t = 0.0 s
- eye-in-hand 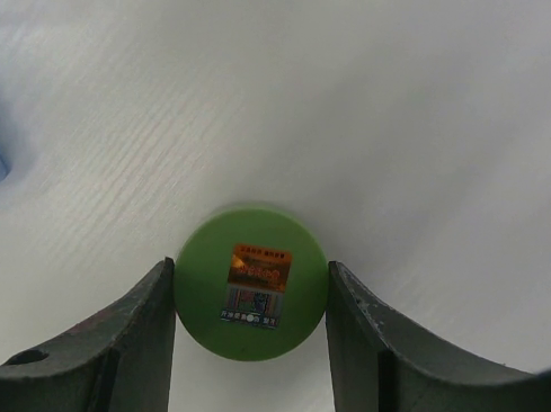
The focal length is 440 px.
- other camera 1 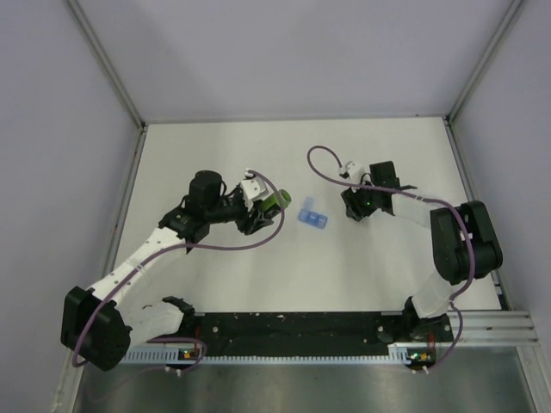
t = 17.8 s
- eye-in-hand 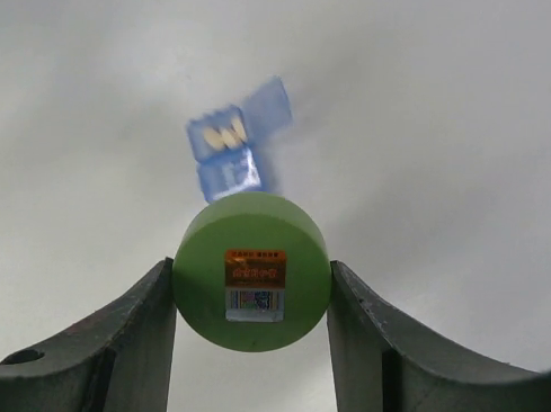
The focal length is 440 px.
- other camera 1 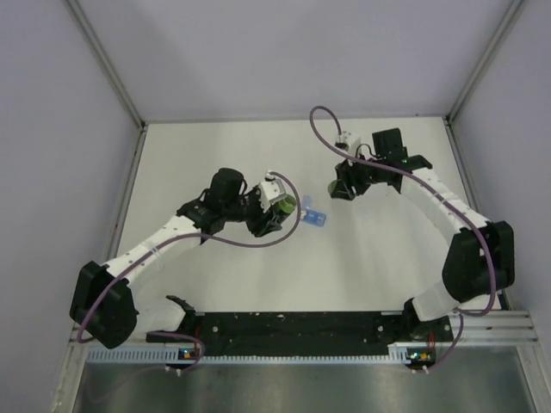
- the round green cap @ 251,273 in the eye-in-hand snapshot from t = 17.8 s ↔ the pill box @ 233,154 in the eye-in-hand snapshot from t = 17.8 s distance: 0.161m
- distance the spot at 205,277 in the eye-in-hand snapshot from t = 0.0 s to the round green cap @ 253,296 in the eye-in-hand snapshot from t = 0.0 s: 0.016m
